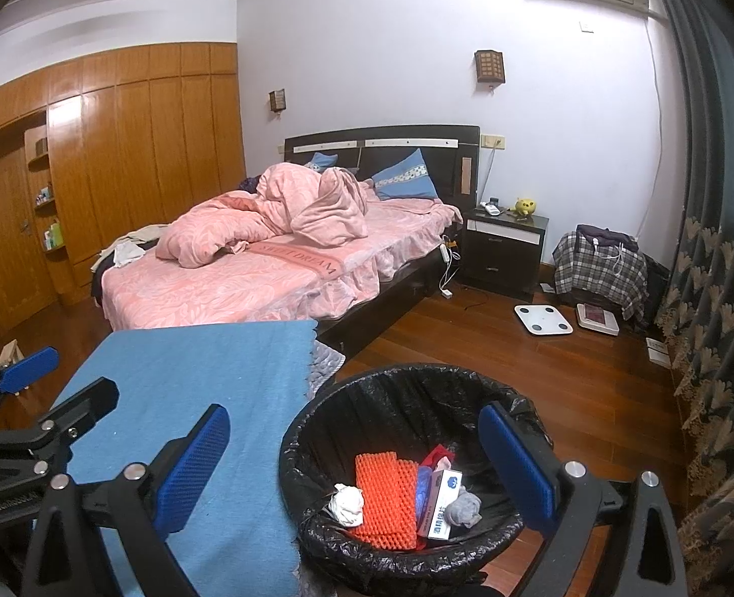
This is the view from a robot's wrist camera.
Q: Distance from camera to the bed at 252,286: does it exceed 40cm? Return a boolean.
A: True
Q: Tell me the distance from the viewpoint to the crumpled white tissue at 346,503. Roughly is fine. Tell me briefly.
A: About 35cm from the camera.
Q: Could you tell me how far apart the small white-and-blue box at 440,503 and the orange ridged sheet at 384,496 really are? Roughly is fine. Tell me briefly.
A: My estimate is 8cm.
Q: How far away from the viewer does the bin at 405,407 sit? Roughly is fine. Tell me briefly.
A: The camera is 48cm from the bin at 405,407.
Q: i need the depth for the spot at pixel 438,396
Roughly is fine. Tell me briefly.
A: Estimated at 48cm.
Q: Give the depth of the dark nightstand at 503,255 relative to the camera. Roughly is fine. Tell me briefly.
A: Roughly 171cm from the viewpoint.
